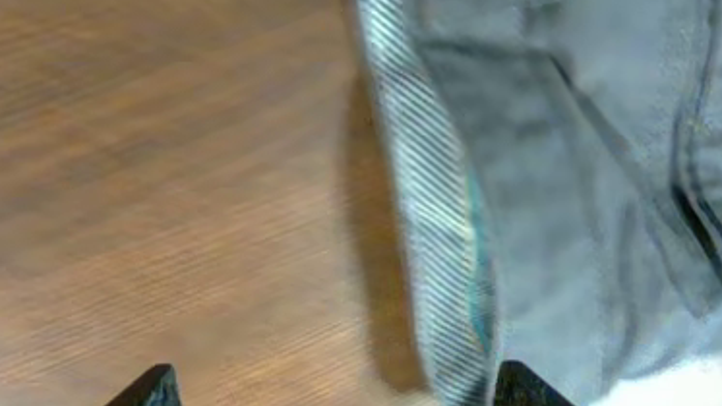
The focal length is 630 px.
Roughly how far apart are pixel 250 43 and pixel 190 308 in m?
0.075

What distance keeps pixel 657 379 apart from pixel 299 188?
174mm

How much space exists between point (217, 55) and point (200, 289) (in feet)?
0.211

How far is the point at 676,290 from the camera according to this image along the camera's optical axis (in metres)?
0.241

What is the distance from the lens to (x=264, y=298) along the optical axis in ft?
0.599

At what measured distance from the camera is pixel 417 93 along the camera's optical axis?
0.178 m

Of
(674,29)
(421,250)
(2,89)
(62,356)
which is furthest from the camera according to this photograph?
(674,29)

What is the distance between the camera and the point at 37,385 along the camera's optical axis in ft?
0.538

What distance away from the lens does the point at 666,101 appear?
8.79 inches

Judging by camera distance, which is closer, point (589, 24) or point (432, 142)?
point (432, 142)

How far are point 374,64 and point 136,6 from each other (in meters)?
0.064

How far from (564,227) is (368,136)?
0.073 m

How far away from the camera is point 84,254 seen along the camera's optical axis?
0.161 m

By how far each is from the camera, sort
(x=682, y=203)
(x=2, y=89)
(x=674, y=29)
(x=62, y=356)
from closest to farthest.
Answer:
(x=2, y=89), (x=62, y=356), (x=674, y=29), (x=682, y=203)

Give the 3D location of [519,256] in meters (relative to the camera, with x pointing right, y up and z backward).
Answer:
(0.049, -0.016, -0.199)

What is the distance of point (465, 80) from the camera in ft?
0.613

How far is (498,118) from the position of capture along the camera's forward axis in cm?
19.2

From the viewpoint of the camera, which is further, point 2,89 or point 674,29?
point 674,29

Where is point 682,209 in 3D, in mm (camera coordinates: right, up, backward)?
(121, -2, -239)

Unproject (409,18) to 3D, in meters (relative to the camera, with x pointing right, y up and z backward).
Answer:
(0.014, 0.053, -0.177)

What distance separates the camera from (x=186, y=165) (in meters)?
0.165

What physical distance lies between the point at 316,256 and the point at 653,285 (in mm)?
131
